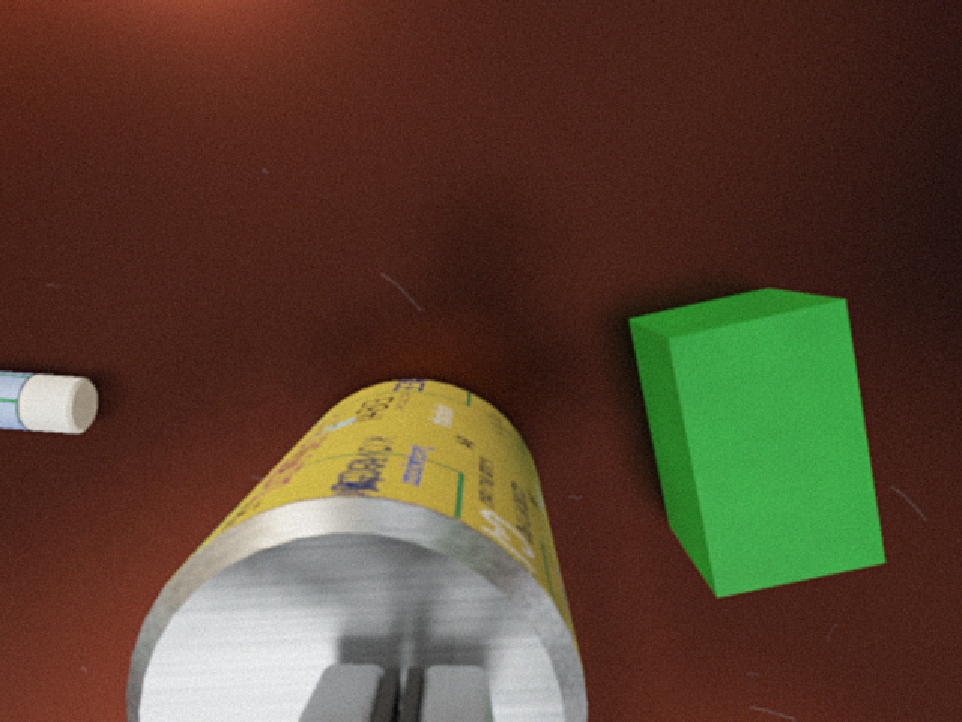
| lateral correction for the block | right |
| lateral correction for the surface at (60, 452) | left |
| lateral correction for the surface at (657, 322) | right |
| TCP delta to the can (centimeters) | left 1, up 2, forward 0 |
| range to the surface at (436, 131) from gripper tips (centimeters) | 15 |
